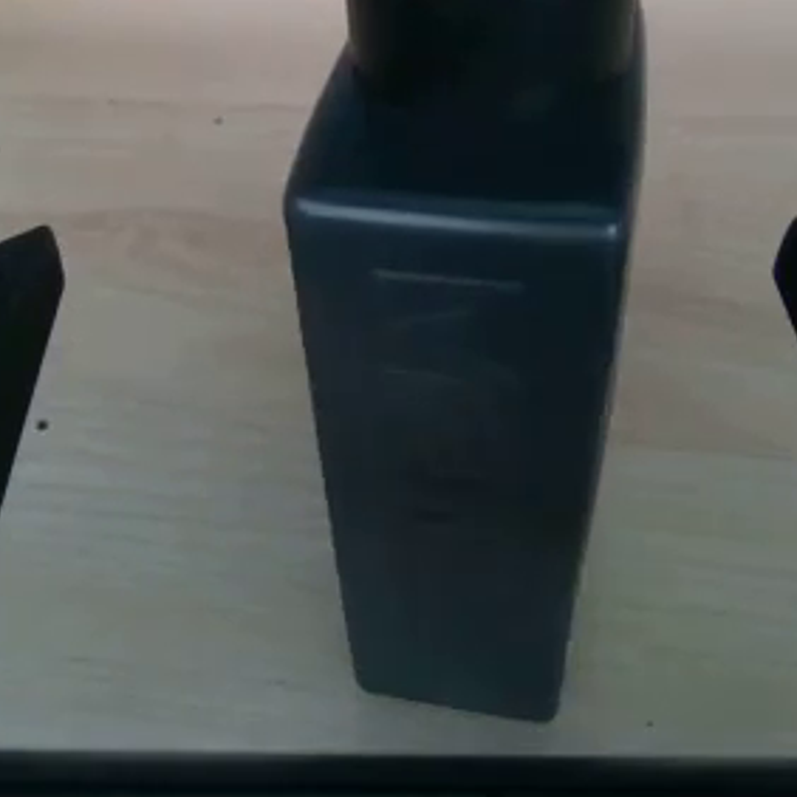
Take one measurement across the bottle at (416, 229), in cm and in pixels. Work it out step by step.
Actual span ~ 3.3 cm
Edge pixels: (285, 213), (627, 256)
Span in pixels = sqrt((627 - 285)**2 + (256 - 213)**2) = 345 px
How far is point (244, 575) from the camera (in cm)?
17.5
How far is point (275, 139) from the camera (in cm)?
29.3
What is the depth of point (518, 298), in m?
0.091
